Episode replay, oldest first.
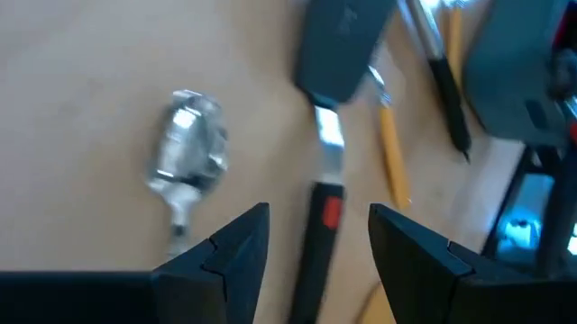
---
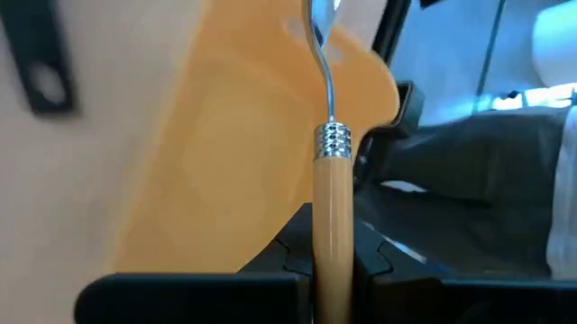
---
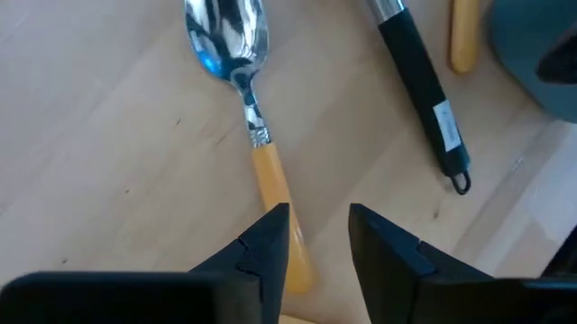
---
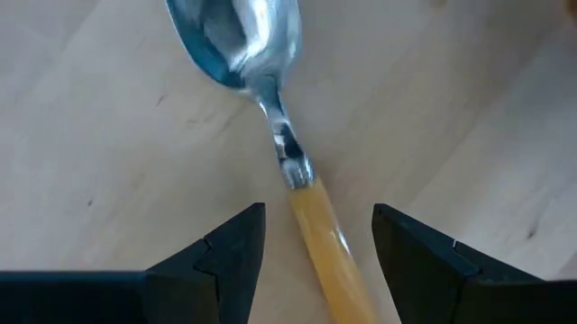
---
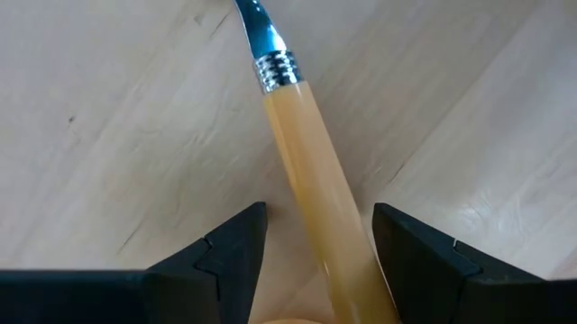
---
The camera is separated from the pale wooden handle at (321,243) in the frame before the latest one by 4.6 in.
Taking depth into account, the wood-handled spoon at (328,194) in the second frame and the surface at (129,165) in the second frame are 6.4 in apart.
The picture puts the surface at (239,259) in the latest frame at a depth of 2.8 in.
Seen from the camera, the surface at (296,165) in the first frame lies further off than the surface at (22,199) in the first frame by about 3.1 in.
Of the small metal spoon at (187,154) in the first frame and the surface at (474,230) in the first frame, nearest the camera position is the small metal spoon at (187,154) in the first frame.
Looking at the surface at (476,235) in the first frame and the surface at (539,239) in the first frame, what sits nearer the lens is the surface at (539,239) in the first frame.
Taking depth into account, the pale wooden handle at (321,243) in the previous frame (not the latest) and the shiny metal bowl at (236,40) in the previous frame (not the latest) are 3.3 in apart.
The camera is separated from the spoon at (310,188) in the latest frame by 3.5 in.
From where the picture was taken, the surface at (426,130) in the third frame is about 7.4 in away.
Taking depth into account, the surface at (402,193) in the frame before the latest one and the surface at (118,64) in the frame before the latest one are 4.8 in apart.
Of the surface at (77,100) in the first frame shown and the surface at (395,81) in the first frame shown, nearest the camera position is the surface at (77,100) in the first frame shown.
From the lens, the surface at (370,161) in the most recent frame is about 4.5 in away.
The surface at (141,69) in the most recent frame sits 3.9 in from the camera.
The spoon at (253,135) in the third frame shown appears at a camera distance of 6.6 in.
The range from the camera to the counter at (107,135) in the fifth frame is 4.0 in.
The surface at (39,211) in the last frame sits 4.1 in from the camera.
